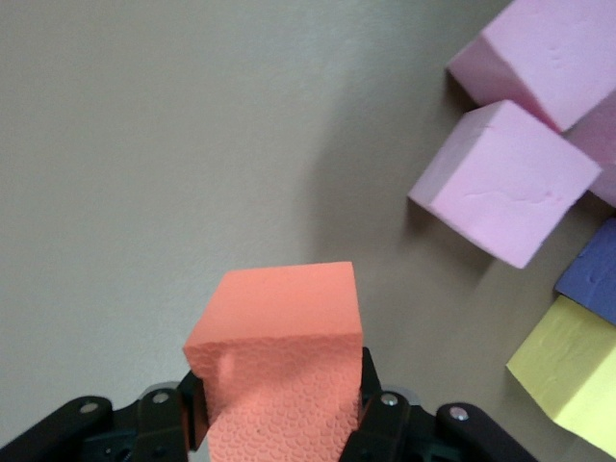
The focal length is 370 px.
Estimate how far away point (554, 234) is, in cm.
24.6
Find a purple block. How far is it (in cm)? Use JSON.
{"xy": [589, 281], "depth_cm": 22.9}
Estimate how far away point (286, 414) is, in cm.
12.4
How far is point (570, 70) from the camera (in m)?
0.18
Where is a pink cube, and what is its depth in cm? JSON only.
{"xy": [593, 135], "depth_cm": 21.9}
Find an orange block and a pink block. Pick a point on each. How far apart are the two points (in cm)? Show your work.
Orange block: at (272, 346), depth ≈ 11.7 cm
Pink block: at (503, 178), depth ≈ 18.6 cm
Offset across the image ≈ 12.6 cm
Depth offset = 18.6 - 11.7 = 6.9 cm
Total distance = √(offset across the image² + depth offset²) = √(12.6² + 6.9²) = 14.4 cm
